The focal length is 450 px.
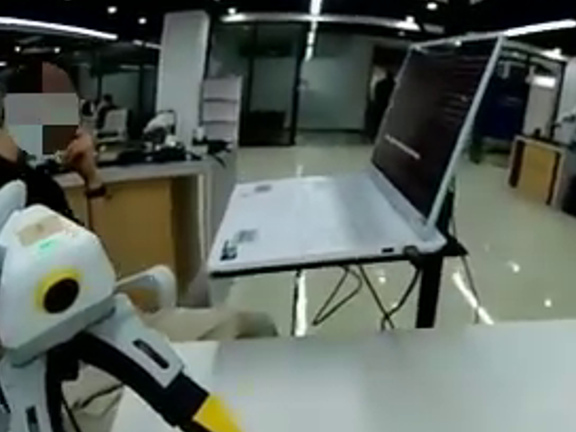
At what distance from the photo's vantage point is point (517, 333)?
555mm

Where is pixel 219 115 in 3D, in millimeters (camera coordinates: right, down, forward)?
(-1044, -1445, 6335)

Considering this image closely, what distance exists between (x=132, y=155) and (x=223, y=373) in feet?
6.264

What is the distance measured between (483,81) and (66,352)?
43.3 centimetres

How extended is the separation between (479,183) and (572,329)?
519.0cm

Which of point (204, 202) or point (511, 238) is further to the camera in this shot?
point (511, 238)

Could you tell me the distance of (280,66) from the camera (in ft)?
19.669

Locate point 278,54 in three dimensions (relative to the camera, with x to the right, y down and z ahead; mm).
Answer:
(-263, -2224, 5967)

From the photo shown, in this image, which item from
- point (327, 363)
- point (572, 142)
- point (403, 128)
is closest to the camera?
point (327, 363)

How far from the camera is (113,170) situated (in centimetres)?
204.6

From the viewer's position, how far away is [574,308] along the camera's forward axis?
2.217m

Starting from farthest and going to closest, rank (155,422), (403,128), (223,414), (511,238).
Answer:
(511,238), (403,128), (155,422), (223,414)

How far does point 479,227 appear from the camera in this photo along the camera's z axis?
369.7 centimetres

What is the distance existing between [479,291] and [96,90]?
239.67 inches

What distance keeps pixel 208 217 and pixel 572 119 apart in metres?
4.475

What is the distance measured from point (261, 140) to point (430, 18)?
278.3 cm

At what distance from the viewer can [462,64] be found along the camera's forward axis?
0.484 m

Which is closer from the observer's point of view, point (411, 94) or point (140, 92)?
point (411, 94)

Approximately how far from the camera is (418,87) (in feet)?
2.059

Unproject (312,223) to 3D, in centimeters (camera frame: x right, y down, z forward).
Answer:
(3.1, 0.9, 56.7)

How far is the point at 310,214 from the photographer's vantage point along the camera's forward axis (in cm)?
60.0

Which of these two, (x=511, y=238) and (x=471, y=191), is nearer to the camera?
(x=511, y=238)

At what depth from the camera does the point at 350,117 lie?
5910 mm
